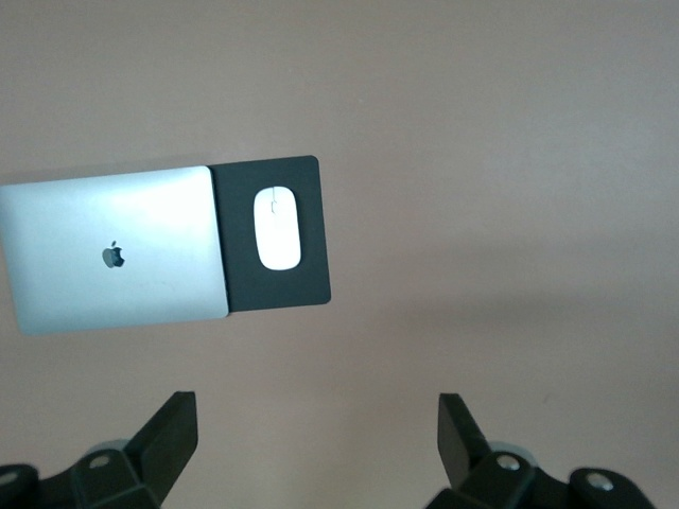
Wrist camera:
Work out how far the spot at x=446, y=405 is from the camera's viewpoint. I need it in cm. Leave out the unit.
14.3
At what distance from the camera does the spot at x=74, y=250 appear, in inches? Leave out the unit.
22.3
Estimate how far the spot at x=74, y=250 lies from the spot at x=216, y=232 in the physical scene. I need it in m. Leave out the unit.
0.201
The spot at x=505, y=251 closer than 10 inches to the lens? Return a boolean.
false
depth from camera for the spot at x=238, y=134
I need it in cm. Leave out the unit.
56.0
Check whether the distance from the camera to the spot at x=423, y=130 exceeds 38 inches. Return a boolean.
false
